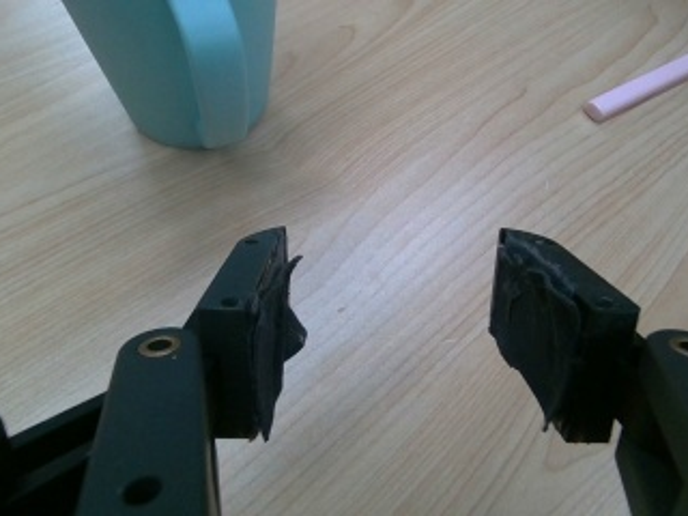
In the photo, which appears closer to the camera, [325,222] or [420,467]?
[420,467]

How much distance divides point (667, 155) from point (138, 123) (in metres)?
0.268

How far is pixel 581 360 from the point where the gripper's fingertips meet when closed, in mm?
48

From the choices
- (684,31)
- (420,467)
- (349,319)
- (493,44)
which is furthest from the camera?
(684,31)

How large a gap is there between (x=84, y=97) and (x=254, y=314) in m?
0.205

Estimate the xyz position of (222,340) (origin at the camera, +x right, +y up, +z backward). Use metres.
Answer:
(-0.020, -0.013, -0.076)

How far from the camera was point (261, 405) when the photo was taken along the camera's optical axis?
3.16 inches

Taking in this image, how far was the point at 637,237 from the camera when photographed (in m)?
0.220

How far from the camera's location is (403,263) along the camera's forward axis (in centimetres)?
20.1

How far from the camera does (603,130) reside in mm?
250

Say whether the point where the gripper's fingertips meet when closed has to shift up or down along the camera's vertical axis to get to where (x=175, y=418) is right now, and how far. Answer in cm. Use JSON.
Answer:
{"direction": "down", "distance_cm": 1.8}

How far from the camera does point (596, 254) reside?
0.213 m

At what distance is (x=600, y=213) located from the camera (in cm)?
22.4

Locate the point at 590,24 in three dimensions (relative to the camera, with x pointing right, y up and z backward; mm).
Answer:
(157, 148, -294)

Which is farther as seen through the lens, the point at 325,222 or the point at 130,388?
the point at 325,222

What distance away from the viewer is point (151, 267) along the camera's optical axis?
189 millimetres

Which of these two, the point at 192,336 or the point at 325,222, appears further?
the point at 325,222

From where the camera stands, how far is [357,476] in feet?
0.529

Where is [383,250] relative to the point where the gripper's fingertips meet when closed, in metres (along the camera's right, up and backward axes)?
(0.007, 0.005, -0.091)

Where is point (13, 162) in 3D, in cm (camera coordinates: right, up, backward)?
(-14.6, 4.2, -20.6)

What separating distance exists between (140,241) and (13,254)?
4.9 centimetres

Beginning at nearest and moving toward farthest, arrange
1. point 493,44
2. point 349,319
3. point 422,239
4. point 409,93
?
point 349,319
point 422,239
point 409,93
point 493,44

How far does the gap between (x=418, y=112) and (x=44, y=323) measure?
19.4cm

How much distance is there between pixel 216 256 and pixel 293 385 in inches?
2.46

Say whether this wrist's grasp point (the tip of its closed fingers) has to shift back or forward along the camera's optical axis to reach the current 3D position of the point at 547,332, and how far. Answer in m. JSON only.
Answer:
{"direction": "back", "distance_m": 0.027}

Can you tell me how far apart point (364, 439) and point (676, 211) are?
7.53 inches

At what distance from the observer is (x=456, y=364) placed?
0.183 m
